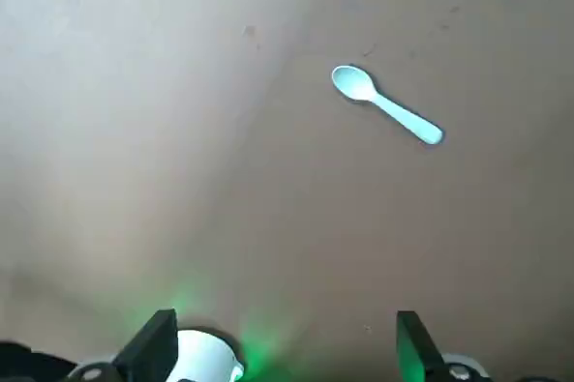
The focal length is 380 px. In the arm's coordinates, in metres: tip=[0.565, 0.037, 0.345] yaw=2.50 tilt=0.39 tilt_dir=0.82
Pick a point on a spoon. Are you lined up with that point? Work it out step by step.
Spoon: pixel (386, 106)
Going straight down, the gripper lands at: (316, 92)
Gap right in the image ≈ 0.085 m
Gap up in the image ≈ -0.017 m
Image right, in the arm's axes = (cos(yaw), sin(yaw)) = (cos(2.50), sin(2.50)) = (-0.801, 0.598)
Image up, in the arm's axes = (-sin(yaw), cos(yaw)) = (-0.598, -0.801)
Move = gap right × image right + gap up × image up = 0.085 × (-0.801, 0.598) + (-0.017) × (-0.598, -0.801) = (-0.058, 0.064) m
New position = tip + move = (0.565, 0.037) + (-0.058, 0.064) = (0.507, 0.101) m
Length of the move = √((-0.058)² + 0.064²) = 0.086 m
Lined up (within 0.02 m)? 0.086 ≥ 0.02, so no
